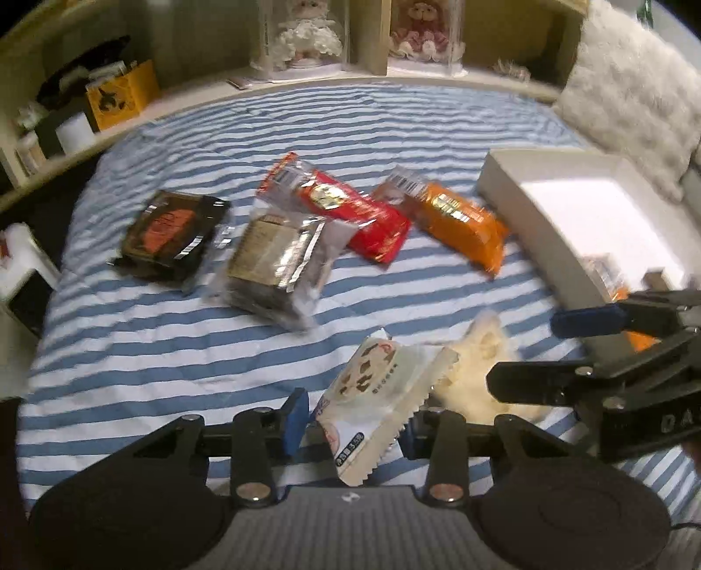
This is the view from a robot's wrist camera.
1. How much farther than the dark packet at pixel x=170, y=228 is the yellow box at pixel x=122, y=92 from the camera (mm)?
143mm
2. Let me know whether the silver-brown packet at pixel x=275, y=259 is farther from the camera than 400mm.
No
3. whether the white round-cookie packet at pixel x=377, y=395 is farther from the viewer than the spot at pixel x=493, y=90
No
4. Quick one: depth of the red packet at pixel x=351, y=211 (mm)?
239mm
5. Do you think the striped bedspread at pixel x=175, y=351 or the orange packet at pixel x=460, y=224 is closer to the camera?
The striped bedspread
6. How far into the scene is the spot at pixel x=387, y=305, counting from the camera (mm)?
226mm
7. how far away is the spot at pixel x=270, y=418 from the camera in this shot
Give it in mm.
106mm
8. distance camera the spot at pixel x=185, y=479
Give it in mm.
61mm
